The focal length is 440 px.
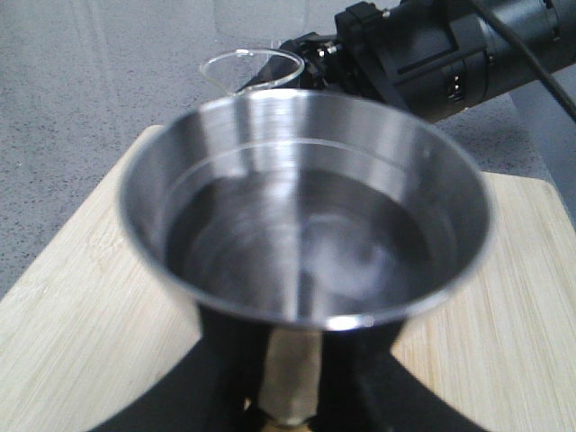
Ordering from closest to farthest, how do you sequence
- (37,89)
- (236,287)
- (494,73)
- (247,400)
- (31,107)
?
(247,400) < (236,287) < (494,73) < (31,107) < (37,89)

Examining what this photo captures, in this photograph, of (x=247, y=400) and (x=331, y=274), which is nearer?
(x=247, y=400)

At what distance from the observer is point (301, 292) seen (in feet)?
0.364

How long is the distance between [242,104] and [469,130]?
33.1cm

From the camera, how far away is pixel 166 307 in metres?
0.201

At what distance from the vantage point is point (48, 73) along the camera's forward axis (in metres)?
0.411

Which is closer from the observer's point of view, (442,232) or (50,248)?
(442,232)

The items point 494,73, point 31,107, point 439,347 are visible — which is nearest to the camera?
point 439,347

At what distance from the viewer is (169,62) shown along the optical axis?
446 millimetres

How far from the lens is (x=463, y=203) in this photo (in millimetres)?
83

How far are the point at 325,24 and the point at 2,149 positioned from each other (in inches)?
15.43

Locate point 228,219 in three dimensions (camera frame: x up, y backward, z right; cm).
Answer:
(-0.5, -10.0, -1.4)

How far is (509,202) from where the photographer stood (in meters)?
0.274

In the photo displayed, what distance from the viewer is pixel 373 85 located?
0.192 metres

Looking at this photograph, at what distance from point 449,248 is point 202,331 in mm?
49

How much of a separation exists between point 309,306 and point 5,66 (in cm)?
43.3

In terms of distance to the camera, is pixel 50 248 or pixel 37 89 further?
pixel 37 89

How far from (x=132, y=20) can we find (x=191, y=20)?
6.7 centimetres

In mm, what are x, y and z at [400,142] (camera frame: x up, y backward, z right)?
(11, -92, 23)

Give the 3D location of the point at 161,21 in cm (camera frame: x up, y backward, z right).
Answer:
(21.1, -53.3, -15.1)

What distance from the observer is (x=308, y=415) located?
0.085 metres

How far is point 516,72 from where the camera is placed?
218 millimetres
